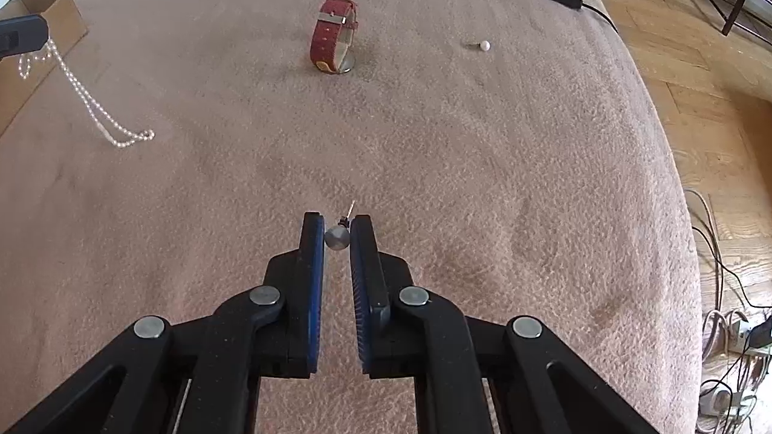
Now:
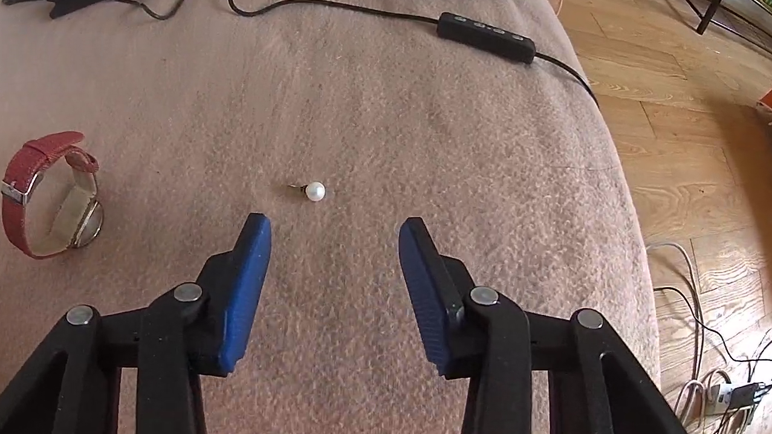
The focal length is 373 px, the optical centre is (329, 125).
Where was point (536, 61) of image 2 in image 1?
[583, 8]
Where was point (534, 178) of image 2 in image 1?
[588, 56]
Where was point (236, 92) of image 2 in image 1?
[423, 4]
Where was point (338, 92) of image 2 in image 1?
[481, 9]
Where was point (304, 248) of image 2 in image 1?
[485, 69]
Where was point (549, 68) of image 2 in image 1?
[591, 13]
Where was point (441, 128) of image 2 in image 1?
[538, 29]
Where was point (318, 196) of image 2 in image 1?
[487, 48]
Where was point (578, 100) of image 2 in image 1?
[609, 30]
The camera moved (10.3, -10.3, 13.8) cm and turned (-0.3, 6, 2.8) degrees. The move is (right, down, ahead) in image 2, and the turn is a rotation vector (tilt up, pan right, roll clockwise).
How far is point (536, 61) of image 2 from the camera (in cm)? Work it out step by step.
In image 1: (583, 8)
Lens distortion: too large to triangulate
Depth: about 22.6 cm
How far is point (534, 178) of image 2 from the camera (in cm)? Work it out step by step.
In image 1: (588, 56)
Lens distortion: too large to triangulate
Depth: about 16.8 cm
